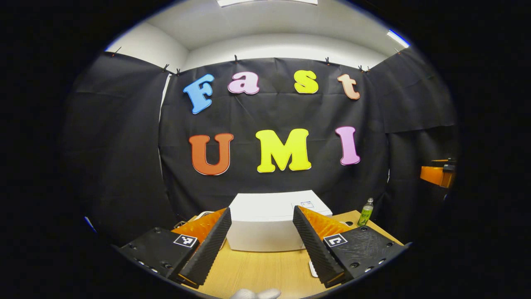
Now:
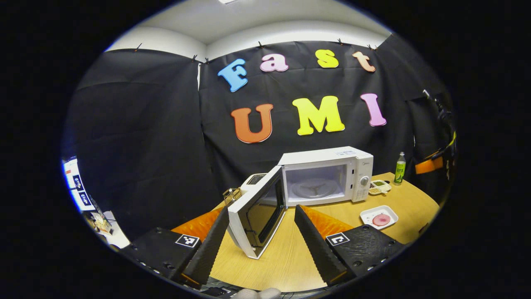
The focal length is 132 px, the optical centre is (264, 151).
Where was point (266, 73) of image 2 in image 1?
[233, 95]
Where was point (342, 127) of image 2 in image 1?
[308, 165]
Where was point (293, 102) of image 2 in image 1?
[257, 134]
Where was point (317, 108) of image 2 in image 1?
[283, 142]
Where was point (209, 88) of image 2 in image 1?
[172, 106]
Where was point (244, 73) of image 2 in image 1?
[209, 92]
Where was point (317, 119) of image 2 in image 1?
[281, 156]
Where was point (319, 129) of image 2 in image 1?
[282, 167]
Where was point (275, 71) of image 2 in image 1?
[243, 93]
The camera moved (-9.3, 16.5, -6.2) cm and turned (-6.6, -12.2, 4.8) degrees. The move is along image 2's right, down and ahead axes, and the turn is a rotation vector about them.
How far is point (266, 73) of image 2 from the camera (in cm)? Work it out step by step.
In image 1: (233, 95)
Lens distortion: too large to triangulate
Depth ≈ 85.4 cm
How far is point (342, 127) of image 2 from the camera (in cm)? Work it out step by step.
In image 1: (308, 165)
Lens distortion: too large to triangulate
Depth ≈ 79.9 cm
